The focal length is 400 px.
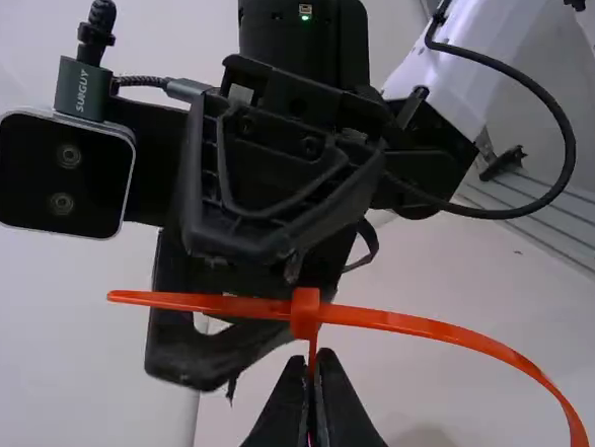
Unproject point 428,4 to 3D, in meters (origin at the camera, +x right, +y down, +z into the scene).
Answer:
(0.261, -0.437, 0.781)

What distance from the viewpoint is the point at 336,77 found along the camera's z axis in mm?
223

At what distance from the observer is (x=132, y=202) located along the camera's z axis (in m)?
0.165

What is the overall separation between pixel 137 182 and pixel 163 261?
0.169 ft

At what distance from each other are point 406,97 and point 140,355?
0.639 meters

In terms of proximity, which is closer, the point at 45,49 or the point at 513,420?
the point at 513,420

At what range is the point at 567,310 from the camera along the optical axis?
1.704ft

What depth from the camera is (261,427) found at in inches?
2.40

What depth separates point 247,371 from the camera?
0.759 meters

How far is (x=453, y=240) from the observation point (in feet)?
2.554

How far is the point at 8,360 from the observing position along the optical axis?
47.0 centimetres

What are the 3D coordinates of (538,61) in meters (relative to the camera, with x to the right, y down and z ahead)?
(0.521, -0.350, 0.833)

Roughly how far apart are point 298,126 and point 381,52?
2.588ft

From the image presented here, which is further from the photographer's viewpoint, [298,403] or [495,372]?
[495,372]

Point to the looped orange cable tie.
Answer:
(305, 311)

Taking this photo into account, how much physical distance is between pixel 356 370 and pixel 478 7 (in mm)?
530

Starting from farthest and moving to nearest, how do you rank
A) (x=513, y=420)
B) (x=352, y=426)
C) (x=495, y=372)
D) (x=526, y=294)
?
1. (x=526, y=294)
2. (x=495, y=372)
3. (x=513, y=420)
4. (x=352, y=426)

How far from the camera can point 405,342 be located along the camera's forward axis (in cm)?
62.0
